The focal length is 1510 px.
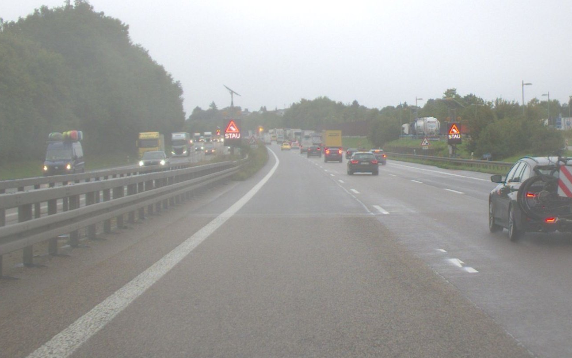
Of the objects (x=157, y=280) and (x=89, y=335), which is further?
(x=157, y=280)

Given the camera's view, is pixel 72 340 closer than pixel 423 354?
No

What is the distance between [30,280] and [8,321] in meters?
4.34

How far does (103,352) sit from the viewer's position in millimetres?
11646

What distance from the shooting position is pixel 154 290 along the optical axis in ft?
54.7

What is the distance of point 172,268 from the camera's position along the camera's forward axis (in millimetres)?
19748

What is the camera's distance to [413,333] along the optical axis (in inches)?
509

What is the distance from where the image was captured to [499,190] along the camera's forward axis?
2329 cm

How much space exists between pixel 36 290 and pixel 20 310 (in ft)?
6.67

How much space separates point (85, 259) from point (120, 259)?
2.10ft

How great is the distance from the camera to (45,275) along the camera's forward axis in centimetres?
1881

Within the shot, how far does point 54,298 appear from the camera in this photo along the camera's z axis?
16025mm

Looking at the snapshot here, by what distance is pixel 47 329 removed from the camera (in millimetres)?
13165

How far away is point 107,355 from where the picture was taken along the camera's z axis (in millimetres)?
11473

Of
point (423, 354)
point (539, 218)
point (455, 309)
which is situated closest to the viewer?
point (423, 354)

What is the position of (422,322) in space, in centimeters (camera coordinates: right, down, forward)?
(124, 129, 1367)

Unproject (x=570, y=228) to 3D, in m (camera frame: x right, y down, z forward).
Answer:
(4.30, 0.74, 22.76)

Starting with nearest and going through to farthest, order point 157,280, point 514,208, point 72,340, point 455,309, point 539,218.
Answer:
point 72,340
point 455,309
point 157,280
point 539,218
point 514,208

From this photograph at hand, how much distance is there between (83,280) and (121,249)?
537 centimetres

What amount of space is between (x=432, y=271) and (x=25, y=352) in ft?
28.6

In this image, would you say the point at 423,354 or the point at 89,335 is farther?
the point at 89,335

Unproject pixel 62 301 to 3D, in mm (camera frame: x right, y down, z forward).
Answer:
(-2286, 1242, 15535)

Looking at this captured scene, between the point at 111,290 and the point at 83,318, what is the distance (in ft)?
9.27
